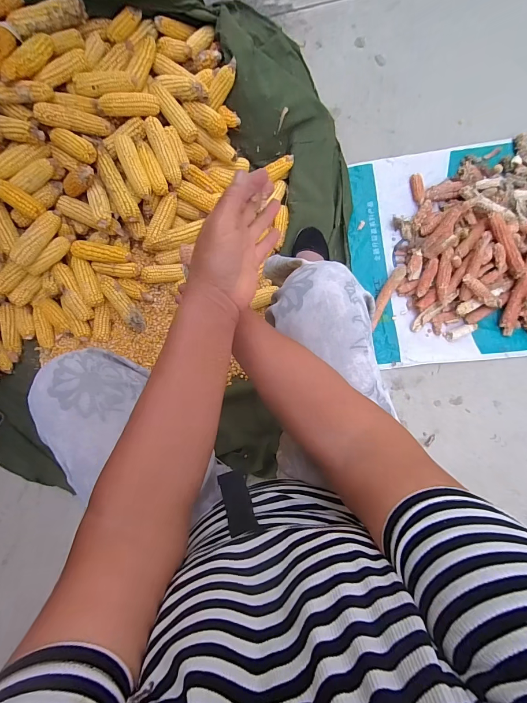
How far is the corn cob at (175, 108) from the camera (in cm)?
80.1
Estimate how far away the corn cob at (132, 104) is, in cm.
74.6
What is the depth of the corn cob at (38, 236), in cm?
74.5
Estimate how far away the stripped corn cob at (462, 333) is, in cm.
83.9
